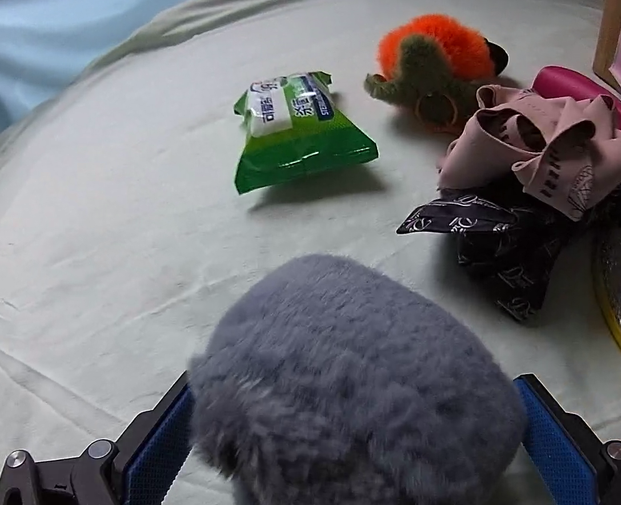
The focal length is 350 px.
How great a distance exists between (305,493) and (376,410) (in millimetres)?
23

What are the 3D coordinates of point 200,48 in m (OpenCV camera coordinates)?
(-0.142, -0.251, 0.367)

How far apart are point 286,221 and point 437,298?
76 mm

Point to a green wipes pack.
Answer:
(298, 136)

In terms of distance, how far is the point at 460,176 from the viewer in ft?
0.415

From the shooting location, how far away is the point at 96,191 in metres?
0.220

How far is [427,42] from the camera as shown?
0.517 feet

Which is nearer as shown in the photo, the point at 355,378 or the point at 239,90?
the point at 355,378

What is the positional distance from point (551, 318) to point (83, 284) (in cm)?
22.7

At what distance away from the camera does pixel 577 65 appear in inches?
8.86

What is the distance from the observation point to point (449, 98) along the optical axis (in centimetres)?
17.6

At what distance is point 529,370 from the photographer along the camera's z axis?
100mm

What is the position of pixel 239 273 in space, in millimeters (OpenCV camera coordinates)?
(-30, 8, 148)

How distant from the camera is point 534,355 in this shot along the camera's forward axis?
0.103 meters

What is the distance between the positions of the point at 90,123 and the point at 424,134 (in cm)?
34.3

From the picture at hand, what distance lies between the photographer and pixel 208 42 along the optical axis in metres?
0.379

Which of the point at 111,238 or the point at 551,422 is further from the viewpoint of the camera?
the point at 111,238

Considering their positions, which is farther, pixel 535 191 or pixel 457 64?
pixel 457 64

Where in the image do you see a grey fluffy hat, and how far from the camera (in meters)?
(355, 406), 0.063 meters

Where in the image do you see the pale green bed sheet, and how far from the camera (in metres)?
(75, 268), 0.176 metres
